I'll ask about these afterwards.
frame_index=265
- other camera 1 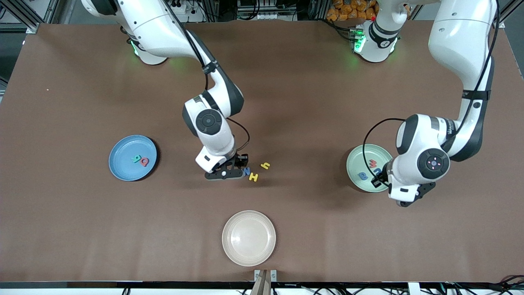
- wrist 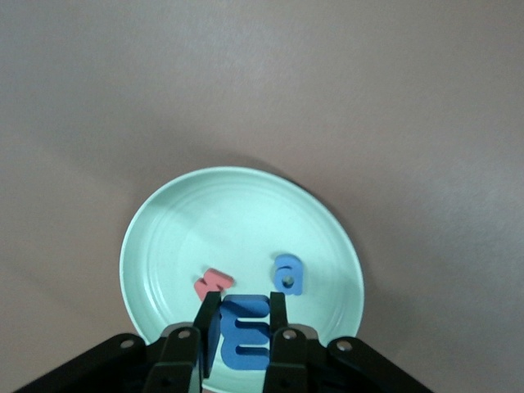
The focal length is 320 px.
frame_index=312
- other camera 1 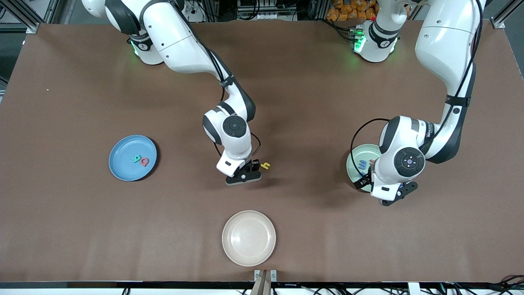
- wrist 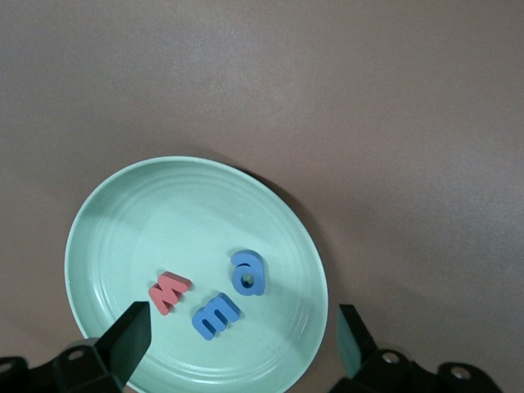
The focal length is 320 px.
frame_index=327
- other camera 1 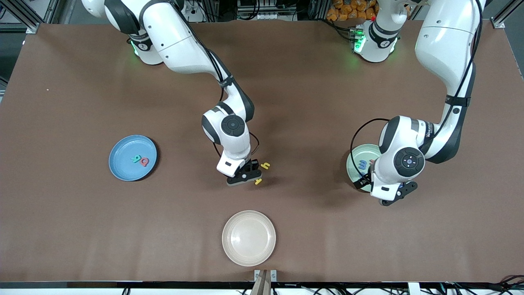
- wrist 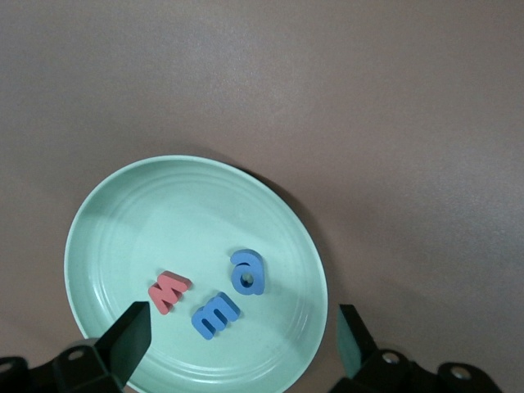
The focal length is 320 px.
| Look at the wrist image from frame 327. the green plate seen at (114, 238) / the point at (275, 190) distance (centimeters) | 13.6 |
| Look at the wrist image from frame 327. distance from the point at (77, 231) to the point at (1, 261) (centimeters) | 11.4 |
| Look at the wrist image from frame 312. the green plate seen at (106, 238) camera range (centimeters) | 25.3 |
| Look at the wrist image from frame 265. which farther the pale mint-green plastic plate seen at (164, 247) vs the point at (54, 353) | point at (54, 353) |
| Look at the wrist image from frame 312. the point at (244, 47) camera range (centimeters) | 21.6 |
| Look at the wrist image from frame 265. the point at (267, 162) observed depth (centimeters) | 25.4 |
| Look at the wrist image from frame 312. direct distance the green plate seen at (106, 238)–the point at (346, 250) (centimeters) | 18.8 |
